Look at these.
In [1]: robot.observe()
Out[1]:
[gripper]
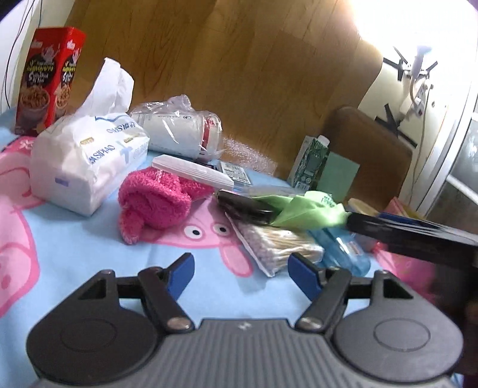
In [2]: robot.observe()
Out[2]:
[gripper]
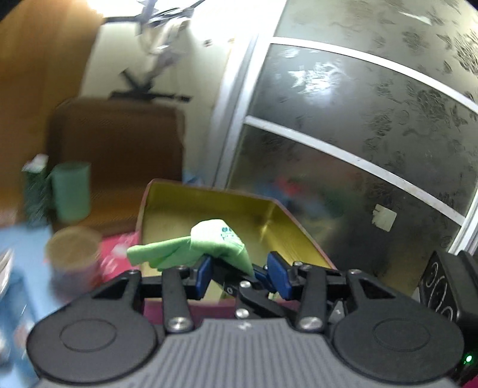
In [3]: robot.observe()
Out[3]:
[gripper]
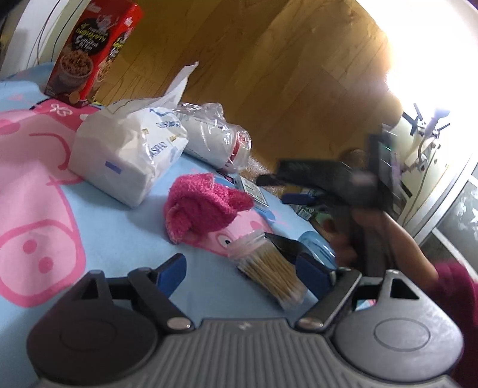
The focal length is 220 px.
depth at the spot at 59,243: 10.3 cm.
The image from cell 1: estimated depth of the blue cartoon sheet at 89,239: 14.8 cm.
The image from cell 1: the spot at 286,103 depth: 45.7 cm.
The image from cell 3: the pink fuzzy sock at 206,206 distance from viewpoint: 19.5 cm.
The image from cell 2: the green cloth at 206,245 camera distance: 15.6 cm.
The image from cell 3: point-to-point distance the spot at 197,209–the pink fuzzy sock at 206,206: 0.9 cm.
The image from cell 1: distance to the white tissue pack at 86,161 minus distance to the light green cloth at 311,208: -8.5 cm.
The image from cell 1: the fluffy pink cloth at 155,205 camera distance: 17.3 cm.
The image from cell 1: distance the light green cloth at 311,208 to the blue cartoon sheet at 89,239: 21.7 cm.
